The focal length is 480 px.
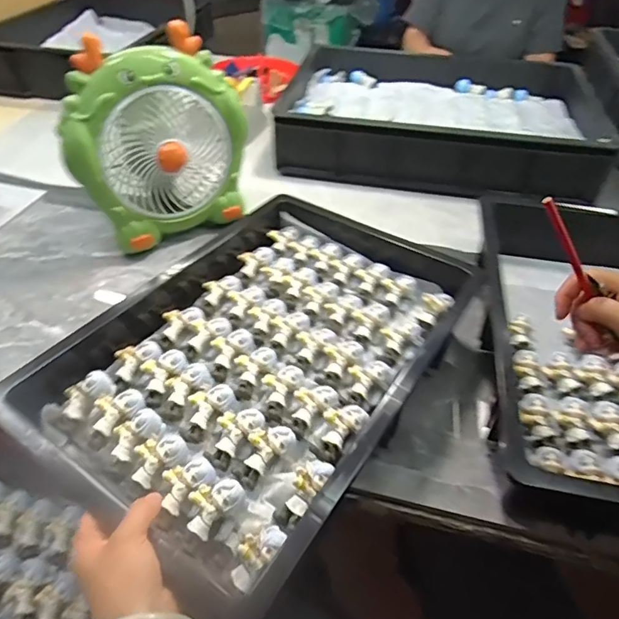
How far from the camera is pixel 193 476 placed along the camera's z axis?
411 mm

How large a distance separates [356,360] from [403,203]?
42.9cm

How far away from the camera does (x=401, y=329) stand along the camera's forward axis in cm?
54.8

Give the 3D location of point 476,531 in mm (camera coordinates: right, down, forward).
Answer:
(155, 207, 448)

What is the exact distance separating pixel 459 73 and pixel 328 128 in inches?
17.27

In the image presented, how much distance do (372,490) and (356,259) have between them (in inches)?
11.49

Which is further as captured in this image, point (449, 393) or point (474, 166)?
point (474, 166)

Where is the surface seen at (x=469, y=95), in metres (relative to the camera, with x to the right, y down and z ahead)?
(0.343, -0.458, 1.009)

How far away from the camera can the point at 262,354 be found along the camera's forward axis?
51.2 cm

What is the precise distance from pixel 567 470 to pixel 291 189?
62.7cm

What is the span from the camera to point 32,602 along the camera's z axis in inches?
20.38

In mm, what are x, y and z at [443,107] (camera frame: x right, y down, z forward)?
(274, -412, 961)

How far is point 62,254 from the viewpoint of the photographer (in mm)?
711

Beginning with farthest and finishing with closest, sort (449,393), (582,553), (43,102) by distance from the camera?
1. (43,102)
2. (449,393)
3. (582,553)

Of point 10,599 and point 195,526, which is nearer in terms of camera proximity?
point 195,526

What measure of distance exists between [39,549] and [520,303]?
658mm

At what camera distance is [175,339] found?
0.538 meters

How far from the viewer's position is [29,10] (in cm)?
122.0

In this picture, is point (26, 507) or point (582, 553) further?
point (26, 507)

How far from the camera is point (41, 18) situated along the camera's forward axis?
129.0 cm

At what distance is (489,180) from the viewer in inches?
32.77

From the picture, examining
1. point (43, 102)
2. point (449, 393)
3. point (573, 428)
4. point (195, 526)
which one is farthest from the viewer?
point (43, 102)

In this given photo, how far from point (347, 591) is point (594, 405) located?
38.9 cm
